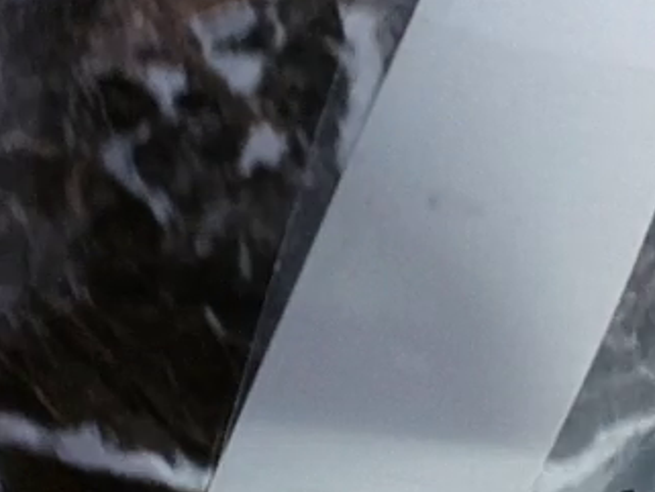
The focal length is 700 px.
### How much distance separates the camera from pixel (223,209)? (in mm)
It's roughly 93 millimetres from the lens.

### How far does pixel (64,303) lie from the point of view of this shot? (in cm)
It's 9.1 centimetres away.

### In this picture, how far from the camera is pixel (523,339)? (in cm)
It's about 10.8 centimetres away.

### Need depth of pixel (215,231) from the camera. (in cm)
9.4 centimetres, roughly.

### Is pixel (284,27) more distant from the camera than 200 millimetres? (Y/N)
N

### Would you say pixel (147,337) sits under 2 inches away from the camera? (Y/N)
N

